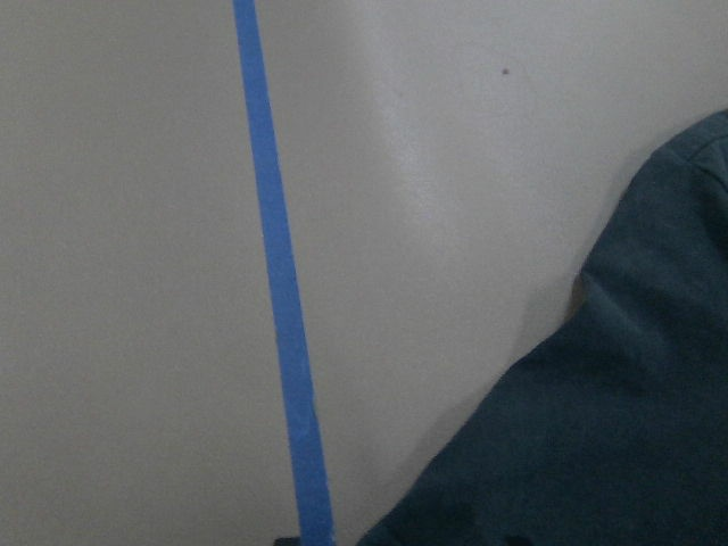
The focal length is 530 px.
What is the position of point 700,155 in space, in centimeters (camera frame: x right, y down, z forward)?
(15.1, -5.5, 23.7)

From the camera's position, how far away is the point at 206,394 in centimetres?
16.7

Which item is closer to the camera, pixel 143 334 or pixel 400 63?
pixel 143 334

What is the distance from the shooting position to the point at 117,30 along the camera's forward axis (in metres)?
0.229

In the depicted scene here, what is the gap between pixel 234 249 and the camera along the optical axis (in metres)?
0.191

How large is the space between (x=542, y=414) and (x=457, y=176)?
0.332 ft

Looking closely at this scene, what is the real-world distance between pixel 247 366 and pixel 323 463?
0.129ft

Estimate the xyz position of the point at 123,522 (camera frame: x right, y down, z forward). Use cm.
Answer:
(-6.8, 6.9, 14.8)

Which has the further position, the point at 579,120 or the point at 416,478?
the point at 579,120

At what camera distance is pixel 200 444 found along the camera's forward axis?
160 millimetres

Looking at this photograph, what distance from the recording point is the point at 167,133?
20.9cm

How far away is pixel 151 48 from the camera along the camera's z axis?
0.227 m

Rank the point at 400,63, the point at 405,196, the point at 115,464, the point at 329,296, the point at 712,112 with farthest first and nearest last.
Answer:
the point at 712,112
the point at 400,63
the point at 405,196
the point at 329,296
the point at 115,464

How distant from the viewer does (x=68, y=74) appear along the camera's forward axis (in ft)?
0.702

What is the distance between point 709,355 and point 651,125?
0.119 metres

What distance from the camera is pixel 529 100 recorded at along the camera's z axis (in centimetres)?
25.1

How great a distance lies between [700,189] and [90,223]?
24.5 centimetres

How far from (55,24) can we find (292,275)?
6.10 inches

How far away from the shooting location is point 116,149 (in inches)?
7.95

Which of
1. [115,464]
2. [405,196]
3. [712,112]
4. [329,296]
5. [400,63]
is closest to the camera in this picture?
[115,464]

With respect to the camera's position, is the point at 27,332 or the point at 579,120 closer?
the point at 27,332

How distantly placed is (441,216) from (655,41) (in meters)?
0.181

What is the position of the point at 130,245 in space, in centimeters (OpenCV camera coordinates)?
(-8.2, -1.1, 18.5)
